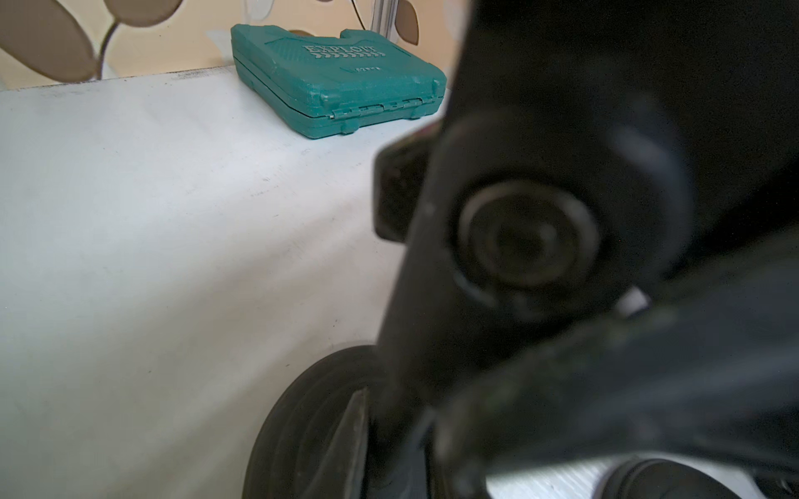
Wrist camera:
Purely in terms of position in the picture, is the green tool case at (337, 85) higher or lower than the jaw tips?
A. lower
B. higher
B
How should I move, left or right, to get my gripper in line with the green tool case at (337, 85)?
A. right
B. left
B
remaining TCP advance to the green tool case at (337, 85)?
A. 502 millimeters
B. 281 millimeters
B
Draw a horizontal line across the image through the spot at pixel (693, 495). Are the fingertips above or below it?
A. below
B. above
B
